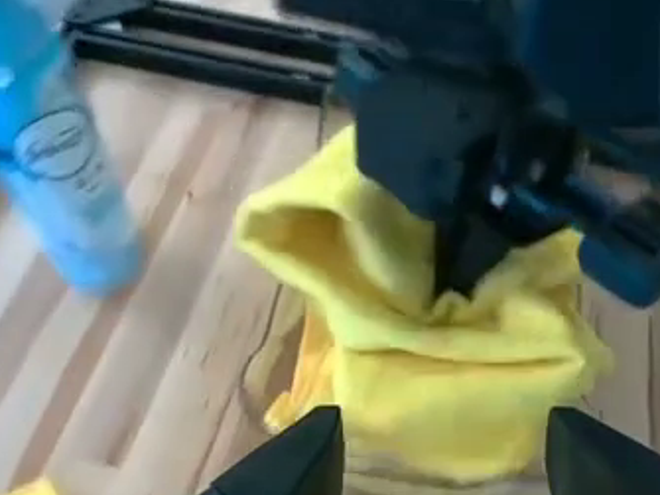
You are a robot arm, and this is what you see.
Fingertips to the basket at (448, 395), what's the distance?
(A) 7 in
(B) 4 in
A
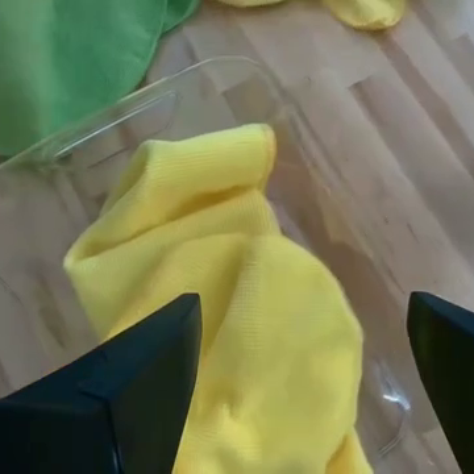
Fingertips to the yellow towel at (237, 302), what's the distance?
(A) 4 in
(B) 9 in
A
